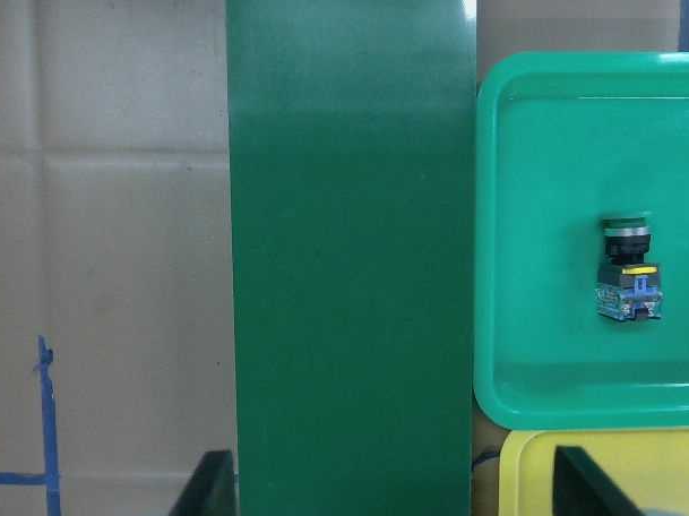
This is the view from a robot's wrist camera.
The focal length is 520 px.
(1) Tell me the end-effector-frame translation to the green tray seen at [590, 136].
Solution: 164 millimeters right, 137 millimeters up, 240 millimeters forward
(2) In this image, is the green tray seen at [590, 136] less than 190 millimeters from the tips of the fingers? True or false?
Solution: false
